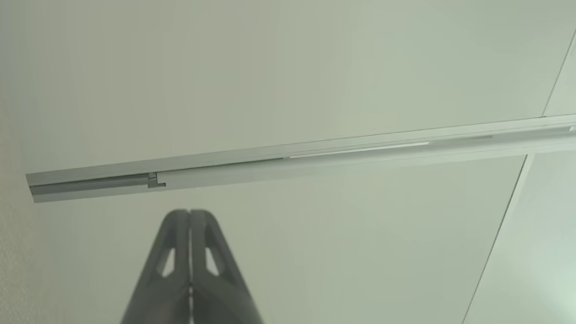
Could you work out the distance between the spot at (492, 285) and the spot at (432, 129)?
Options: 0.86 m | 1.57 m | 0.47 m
0.47 m
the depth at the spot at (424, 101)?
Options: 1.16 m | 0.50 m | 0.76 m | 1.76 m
0.76 m
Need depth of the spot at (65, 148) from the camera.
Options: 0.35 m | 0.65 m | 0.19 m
0.65 m
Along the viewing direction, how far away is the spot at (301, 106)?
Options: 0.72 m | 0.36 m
0.72 m
